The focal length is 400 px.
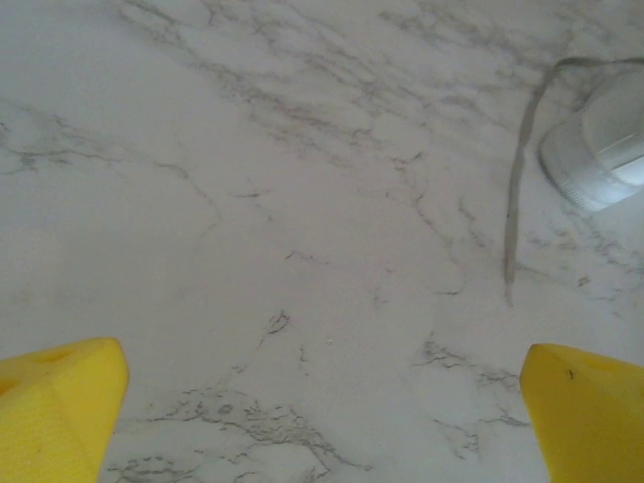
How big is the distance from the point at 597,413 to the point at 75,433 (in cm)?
10.0

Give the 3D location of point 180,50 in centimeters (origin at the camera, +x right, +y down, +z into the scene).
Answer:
(-8.6, -11.6, 24.0)

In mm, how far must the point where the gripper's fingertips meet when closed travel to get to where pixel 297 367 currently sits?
97

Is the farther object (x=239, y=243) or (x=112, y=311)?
(x=239, y=243)

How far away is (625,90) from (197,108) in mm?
290

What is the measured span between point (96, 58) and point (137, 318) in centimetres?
15.0

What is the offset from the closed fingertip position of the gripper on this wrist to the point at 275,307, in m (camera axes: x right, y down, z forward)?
(-0.023, 0.004, 0.100)

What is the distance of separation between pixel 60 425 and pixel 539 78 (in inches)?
17.23

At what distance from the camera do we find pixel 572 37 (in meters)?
0.432

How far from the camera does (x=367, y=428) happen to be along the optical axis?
7.33 inches

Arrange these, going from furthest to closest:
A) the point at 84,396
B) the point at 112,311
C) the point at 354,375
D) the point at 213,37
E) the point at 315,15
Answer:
the point at 315,15, the point at 213,37, the point at 354,375, the point at 112,311, the point at 84,396

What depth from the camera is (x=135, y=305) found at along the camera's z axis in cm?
17.4

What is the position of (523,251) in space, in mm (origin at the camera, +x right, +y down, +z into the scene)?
(140, 8, 271)

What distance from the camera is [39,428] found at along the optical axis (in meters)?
0.069

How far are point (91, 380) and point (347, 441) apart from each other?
13.2 centimetres

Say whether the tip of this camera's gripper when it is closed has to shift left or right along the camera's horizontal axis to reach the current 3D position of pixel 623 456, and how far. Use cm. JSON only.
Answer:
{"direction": "right", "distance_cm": 5.0}

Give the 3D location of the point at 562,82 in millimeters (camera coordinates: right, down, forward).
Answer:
(240, -156, 386)

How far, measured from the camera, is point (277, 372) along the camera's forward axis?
18.3 centimetres

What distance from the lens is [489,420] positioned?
21.0 cm

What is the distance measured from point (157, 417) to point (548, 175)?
1.048 ft

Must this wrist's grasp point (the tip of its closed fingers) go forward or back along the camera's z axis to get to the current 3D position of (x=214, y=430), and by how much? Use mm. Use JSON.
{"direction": "forward", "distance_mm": 69}

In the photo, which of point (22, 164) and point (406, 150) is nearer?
point (22, 164)

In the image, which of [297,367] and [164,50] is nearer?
[297,367]

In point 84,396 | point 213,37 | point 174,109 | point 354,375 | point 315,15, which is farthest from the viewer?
point 315,15

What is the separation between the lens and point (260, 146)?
23.1 cm

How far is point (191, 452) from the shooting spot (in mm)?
159

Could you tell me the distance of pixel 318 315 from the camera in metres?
0.201
